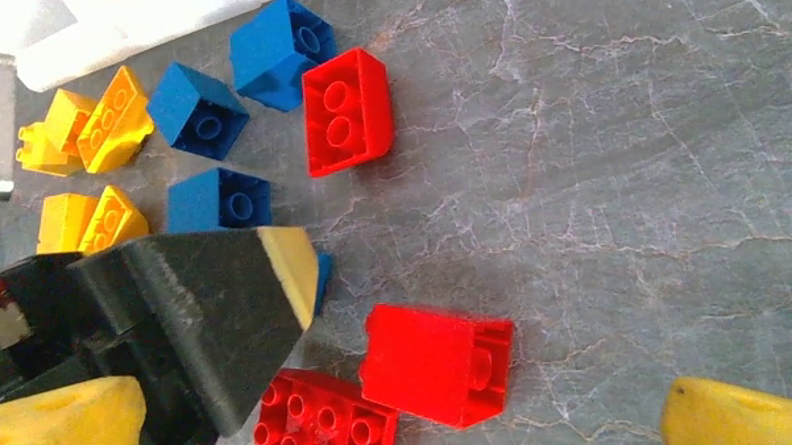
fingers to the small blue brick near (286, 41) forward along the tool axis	16 cm
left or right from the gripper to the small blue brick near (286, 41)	Left
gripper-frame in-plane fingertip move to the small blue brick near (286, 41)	Left: 5 cm, up: 4 cm
